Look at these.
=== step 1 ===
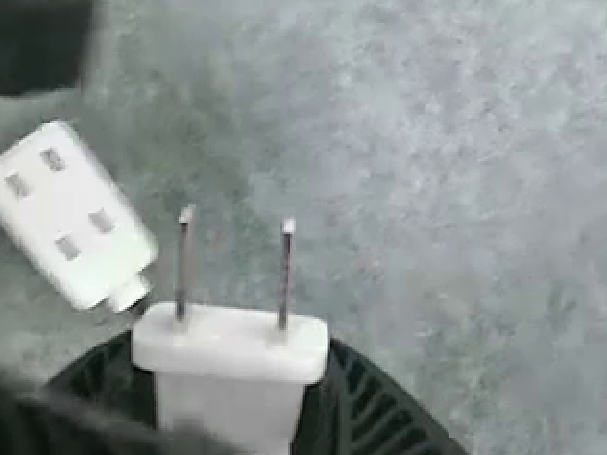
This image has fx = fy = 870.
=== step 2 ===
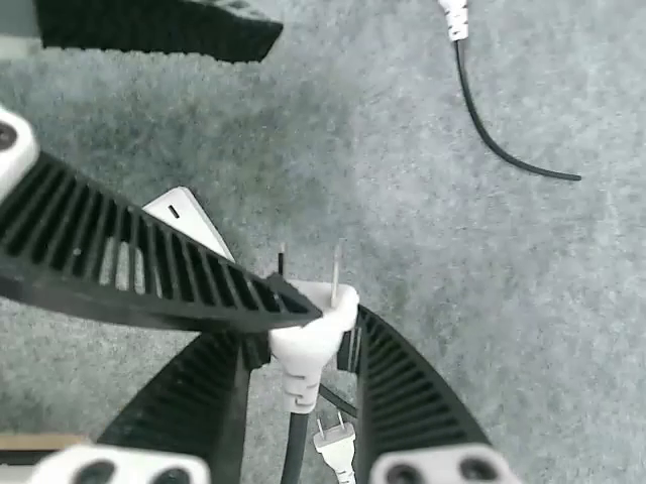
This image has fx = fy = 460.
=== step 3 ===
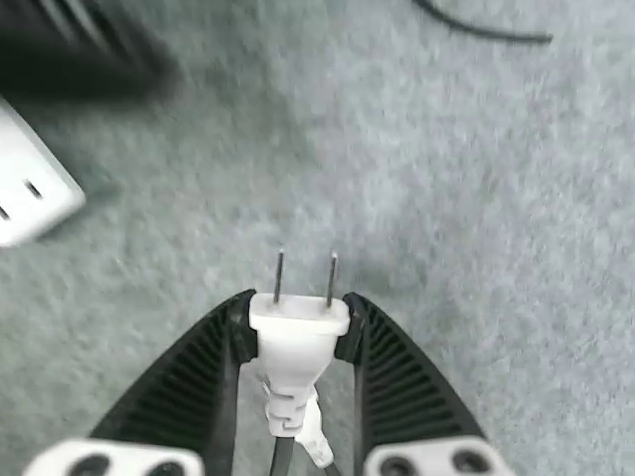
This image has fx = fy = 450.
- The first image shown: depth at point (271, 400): 12.8 centimeters
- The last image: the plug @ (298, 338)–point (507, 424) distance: 20.0 centimeters
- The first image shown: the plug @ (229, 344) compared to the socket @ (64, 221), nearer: The plug
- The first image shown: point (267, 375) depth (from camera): 12.6 centimeters
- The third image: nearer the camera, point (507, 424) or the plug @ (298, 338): The plug @ (298, 338)
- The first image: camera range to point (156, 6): 26.9 centimeters
